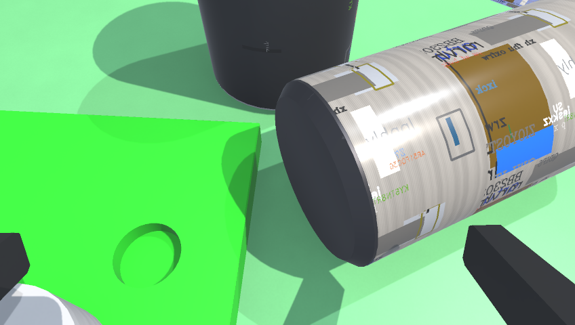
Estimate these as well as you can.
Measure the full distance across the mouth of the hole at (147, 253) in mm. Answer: 24
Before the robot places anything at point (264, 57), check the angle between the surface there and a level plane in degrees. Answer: 90
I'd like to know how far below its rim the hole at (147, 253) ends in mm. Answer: 7
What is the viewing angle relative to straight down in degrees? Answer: 35
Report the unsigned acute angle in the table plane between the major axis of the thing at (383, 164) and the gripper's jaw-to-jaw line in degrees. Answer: 24
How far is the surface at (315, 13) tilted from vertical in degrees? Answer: 0
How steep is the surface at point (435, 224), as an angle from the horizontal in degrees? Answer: 82
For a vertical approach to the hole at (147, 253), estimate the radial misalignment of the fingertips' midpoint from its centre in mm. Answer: 41
